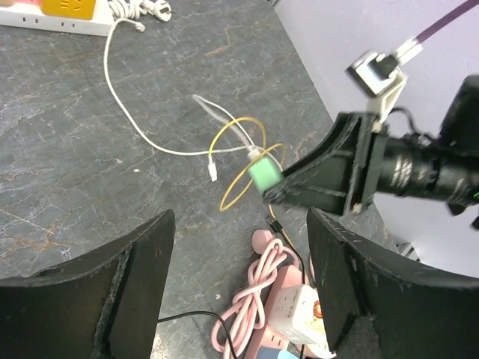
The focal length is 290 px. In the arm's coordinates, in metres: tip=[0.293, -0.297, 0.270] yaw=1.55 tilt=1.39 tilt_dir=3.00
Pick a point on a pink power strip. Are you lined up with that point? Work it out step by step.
Pink power strip: at (265, 336)
Going straight down, the gripper lands at: (123, 280)
Gap right in the image ≈ 0.183 m
Gap up in the image ≈ -0.061 m
Image right, in the arm's axes = (cos(yaw), sin(yaw)) = (cos(1.55), sin(1.55)) = (0.021, 1.000)
Image up, in the arm's axes = (-sin(yaw), cos(yaw)) = (-1.000, 0.021)
Move = gap right · image right + gap up · image up = 0.183 · (0.021, 1.000) + (-0.061) · (-1.000, 0.021) = (0.065, 0.182) m
Target = tip + move = (0.293, -0.297) + (0.065, 0.182) = (0.358, -0.115) m
Distance to move = √(0.065² + 0.182²) = 0.193 m
Lined up (within 0.02 m)? 0.193 ≥ 0.02, so no
